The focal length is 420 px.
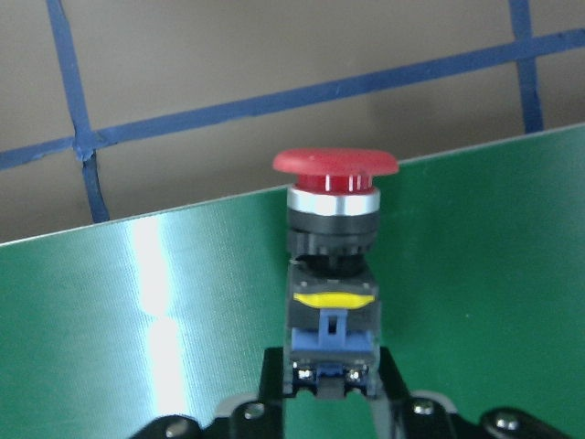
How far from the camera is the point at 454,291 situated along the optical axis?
16.8 cm

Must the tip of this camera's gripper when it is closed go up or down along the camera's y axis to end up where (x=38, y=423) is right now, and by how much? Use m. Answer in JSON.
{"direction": "down", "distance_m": 0.030}

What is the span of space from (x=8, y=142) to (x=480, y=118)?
0.859 ft

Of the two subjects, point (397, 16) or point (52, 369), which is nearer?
point (52, 369)

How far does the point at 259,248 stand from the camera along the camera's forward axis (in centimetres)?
16.9

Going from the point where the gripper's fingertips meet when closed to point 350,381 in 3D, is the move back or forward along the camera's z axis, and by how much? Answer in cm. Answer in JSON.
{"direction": "back", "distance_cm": 2.0}

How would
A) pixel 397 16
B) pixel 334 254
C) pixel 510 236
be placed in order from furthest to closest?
pixel 397 16 > pixel 510 236 > pixel 334 254

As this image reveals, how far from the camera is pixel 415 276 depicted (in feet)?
0.55

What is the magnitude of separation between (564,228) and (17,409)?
9.40 inches

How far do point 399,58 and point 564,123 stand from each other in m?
0.10

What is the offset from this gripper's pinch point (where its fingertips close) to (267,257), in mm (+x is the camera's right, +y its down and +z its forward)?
(-23, -44, 9)

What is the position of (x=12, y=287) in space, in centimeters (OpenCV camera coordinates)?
(-11.9, 3.0, 17.5)

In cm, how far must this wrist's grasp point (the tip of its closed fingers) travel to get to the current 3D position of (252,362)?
3.3

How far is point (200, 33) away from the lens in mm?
227

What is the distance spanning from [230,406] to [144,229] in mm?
84

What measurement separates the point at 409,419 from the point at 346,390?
0.04 meters

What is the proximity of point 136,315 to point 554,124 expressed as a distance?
0.23 meters

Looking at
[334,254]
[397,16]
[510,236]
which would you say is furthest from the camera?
[397,16]

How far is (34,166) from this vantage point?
0.24m

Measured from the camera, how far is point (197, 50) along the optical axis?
0.23 metres

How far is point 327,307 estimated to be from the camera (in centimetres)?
13.1

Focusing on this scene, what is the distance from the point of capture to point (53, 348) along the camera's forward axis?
178 mm

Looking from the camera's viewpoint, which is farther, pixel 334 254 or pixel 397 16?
pixel 397 16

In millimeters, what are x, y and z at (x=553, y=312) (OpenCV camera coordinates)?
(101, 38, 167)

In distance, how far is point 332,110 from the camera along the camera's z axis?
229 mm

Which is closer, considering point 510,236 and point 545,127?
point 510,236

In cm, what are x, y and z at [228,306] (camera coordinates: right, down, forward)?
(-2.8, 3.7, 17.2)
